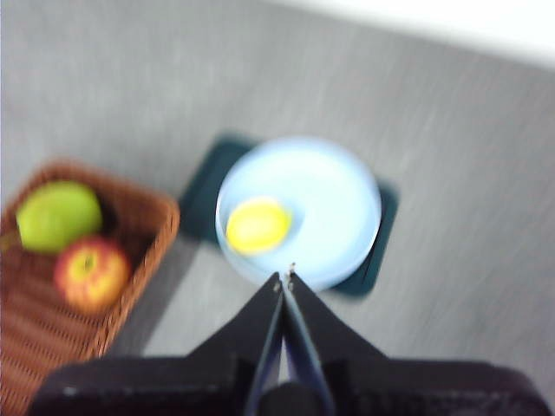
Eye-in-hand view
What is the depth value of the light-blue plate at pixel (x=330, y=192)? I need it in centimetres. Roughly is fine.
I'd estimate 51 centimetres.

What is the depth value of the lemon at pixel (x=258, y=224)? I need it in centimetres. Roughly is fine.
I'd estimate 43 centimetres.

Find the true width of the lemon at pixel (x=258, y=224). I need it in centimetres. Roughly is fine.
It measures about 6 centimetres.

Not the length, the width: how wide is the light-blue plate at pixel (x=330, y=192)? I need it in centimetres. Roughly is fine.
It measures about 20 centimetres.

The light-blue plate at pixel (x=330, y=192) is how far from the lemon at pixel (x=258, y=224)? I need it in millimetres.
Just about 120 millimetres.

